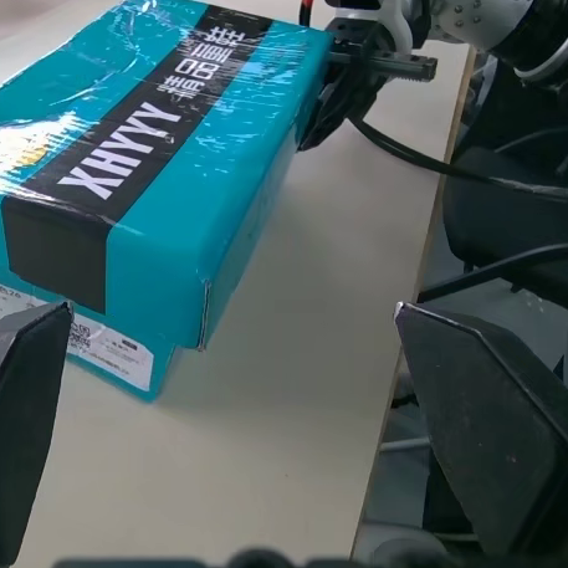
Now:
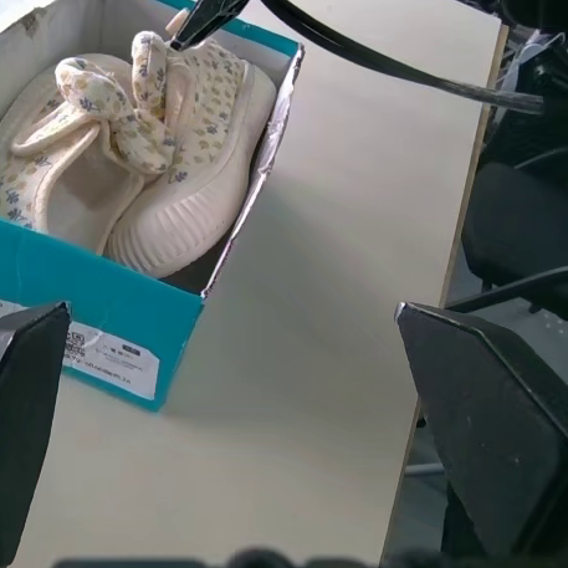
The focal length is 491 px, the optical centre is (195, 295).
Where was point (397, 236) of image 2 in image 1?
[379, 224]
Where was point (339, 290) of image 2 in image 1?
[326, 275]
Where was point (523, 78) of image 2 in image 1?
[504, 63]
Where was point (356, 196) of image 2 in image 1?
[340, 187]
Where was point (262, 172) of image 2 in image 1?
moved
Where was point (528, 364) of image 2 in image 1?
on the gripper
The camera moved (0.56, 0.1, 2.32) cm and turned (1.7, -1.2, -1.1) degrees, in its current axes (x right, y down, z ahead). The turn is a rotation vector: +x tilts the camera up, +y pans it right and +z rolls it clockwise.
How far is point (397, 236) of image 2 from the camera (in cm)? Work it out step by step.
In image 1: (379, 224)
Lens distortion: small
Without the rotation = (379, 224) rotated by (-1.7, 1.2, 1.1) degrees = (391, 242)
Disparity in x = 391 - 397 = -6 px, too small to triangulate
Estimated depth ~ 33.2 cm
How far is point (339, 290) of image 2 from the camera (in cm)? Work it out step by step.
In image 1: (326, 275)
Lens distortion: small
Without the rotation = (326, 275) rotated by (-1.7, 1.2, 1.1) degrees = (337, 292)
Disparity in x = 337 - 339 = -2 px, too small to triangulate
Estimated depth ~ 29.0 cm
